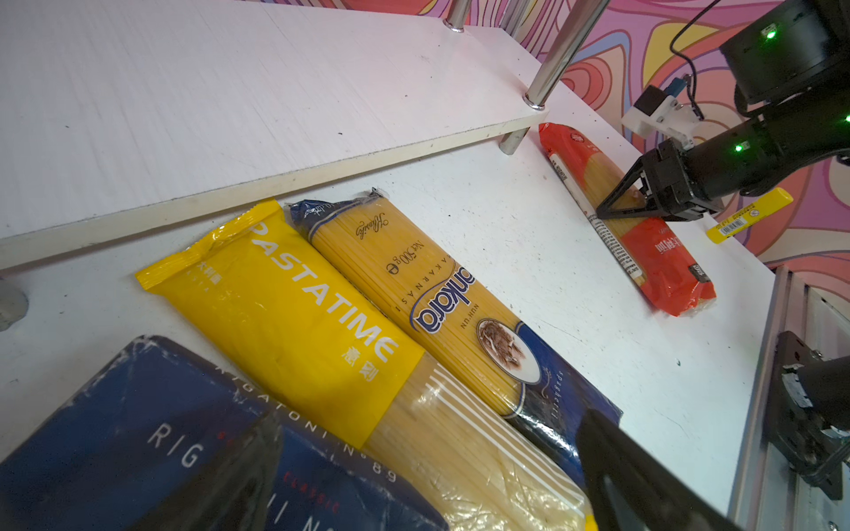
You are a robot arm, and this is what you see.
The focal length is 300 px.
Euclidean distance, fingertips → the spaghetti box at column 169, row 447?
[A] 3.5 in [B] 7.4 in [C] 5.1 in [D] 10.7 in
A
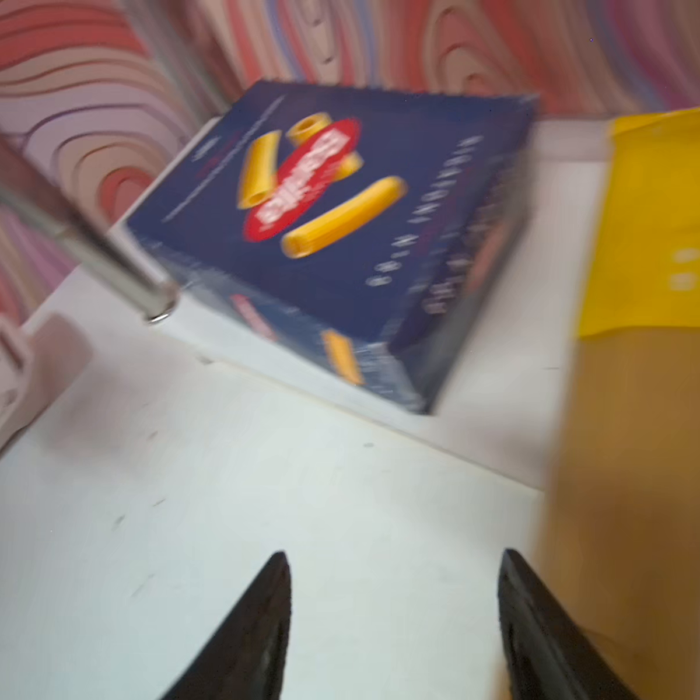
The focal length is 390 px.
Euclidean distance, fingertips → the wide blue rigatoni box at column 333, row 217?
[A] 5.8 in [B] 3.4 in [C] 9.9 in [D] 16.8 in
A
